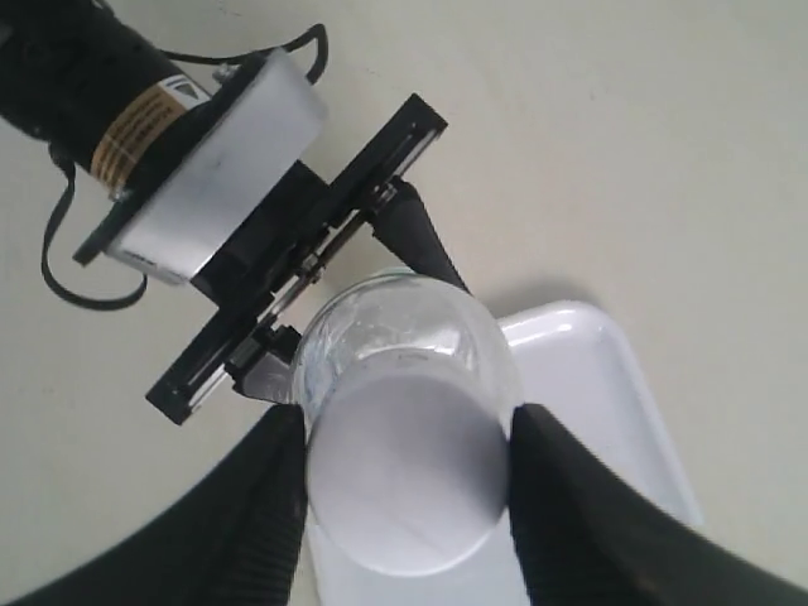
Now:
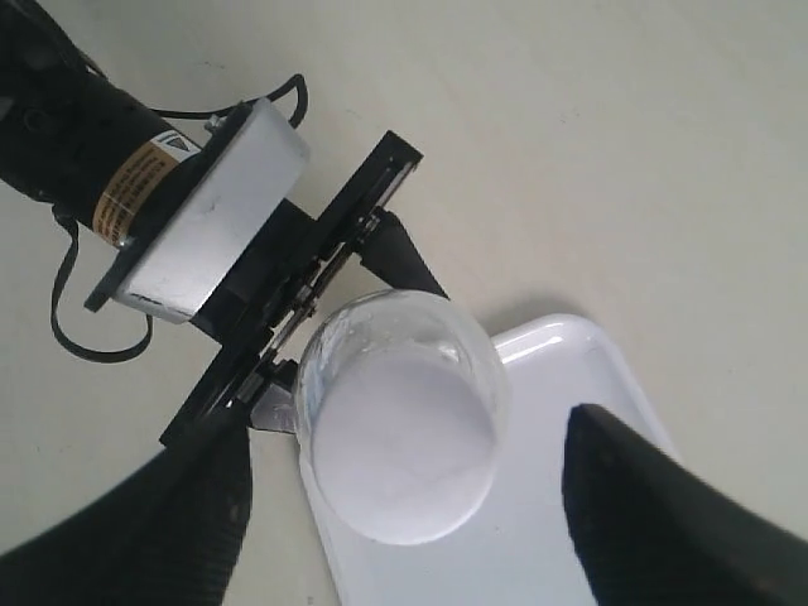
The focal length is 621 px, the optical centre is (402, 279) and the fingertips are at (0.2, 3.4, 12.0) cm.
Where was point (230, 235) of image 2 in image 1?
[237, 195]
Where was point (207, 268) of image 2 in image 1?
[208, 229]
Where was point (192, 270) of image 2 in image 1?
[192, 231]
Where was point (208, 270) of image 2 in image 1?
[210, 232]
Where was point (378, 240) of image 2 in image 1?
[393, 212]
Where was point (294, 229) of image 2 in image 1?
[305, 193]
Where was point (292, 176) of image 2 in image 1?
[307, 137]
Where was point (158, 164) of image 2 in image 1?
[164, 110]
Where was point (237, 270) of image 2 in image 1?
[242, 233]
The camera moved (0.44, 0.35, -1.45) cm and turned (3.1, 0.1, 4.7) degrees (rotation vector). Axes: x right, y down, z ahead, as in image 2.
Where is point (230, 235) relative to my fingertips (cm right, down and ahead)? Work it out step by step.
Match in image 1: (237, 195)
Lens distortion: small
Without the rotation = (237, 195) rotated by (-3.1, -0.1, -4.7) degrees = (232, 243)
Parallax in y = 243 - 235 = 8 px, too small to triangulate
Depth by eye ≈ 18.6 cm
Right of the camera = (x - centre x) · depth / focal length = (230 - 402) · 18.6 / 621 = -5.2 cm
Down from the camera = (y - centre y) · depth / focal length = (235 - 279) · 18.6 / 621 = -1.3 cm
From the fingertips = (right, down, depth) - fingertips = (-5.2, -1.3, 18.6) - (0.2, 3.4, 12.0) = (-5.4, -4.7, 6.6) cm
Between the fingers? no
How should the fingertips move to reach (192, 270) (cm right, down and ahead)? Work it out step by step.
Match in image 1: (192, 231)
Lens distortion: small
Without the rotation = (192, 231) rotated by (-3.1, -0.1, -4.7) degrees = (189, 282)
Parallax in y = 282 - 270 = 12 px
Pixels from centre = 282 - 279 = 3 px
Depth = (focal length · move down - pixels from centre · move ahead) / parallax = (621 · 0.35 - 3 · (-1.45)) / 12 = (217.35 - (-4.35)) / 12 = 221.7 / 12 = 18.5 cm
Right of the camera = (x - centre x) · depth / focal length = (192 - 402) · 18.5 / 621 = -6.3 cm
Down from the camera = (y - centre y) · depth / focal length = (270 - 279) · 18.5 / 621 = -0.3 cm
From the fingertips = (right, down, depth) - fingertips = (-6.3, -0.3, 18.5) - (0.2, 3.4, 12.0) = (-6.5, -3.7, 6.5) cm
Between the fingers? no
